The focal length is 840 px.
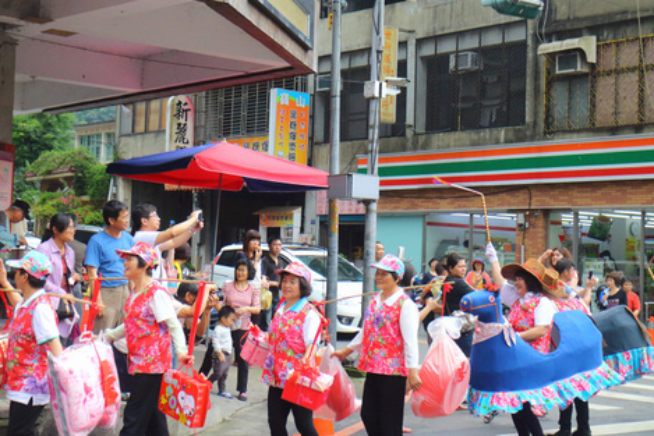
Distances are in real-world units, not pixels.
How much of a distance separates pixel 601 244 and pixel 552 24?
18.0ft

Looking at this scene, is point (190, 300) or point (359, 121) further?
point (359, 121)

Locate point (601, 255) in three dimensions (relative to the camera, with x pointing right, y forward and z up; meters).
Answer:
(6.35, 19.49, -0.87)

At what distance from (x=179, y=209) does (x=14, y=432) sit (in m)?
25.7

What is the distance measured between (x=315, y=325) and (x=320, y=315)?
112mm

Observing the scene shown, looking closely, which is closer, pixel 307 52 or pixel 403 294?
pixel 403 294

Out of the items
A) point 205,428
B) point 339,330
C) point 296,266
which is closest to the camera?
point 296,266

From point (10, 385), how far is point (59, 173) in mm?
29165

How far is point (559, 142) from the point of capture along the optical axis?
20.1 meters

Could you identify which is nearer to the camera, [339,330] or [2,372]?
[2,372]

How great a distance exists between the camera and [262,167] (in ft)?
31.2

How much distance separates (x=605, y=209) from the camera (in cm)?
1938

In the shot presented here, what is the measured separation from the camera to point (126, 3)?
342 inches

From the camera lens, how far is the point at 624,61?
1916cm

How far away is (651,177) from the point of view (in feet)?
60.0

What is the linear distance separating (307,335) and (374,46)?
7441 mm

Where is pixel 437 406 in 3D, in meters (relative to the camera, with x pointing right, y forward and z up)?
(0.80, 6.14, -1.37)

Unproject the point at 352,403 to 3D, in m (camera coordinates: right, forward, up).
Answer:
(0.20, 6.77, -1.50)

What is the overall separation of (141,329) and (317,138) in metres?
21.0

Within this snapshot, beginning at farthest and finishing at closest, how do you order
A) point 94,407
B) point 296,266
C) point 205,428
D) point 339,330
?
point 339,330, point 205,428, point 296,266, point 94,407

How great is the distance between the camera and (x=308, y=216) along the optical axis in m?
25.7

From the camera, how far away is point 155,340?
561cm

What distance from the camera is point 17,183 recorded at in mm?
37797
